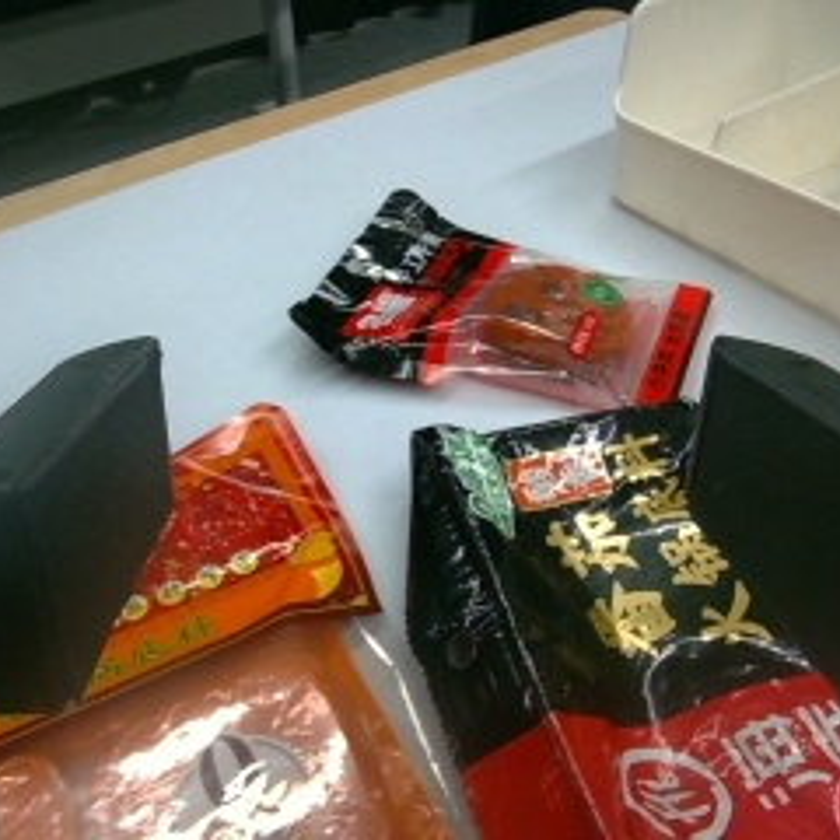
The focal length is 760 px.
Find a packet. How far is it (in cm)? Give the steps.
Location: (439, 302)
Edge pixels: (336, 265), (681, 380)
Size in pixels = √((681 − 336)² + (380 − 265)²) = 364 px
Real size ≈ 15.3 cm
Distance = focal length × real size ÷ size in pixels = 760 × 15.3 ÷ 364 = 31.9 cm
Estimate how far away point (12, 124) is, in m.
1.958
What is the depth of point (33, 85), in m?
1.594
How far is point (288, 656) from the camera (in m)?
0.207
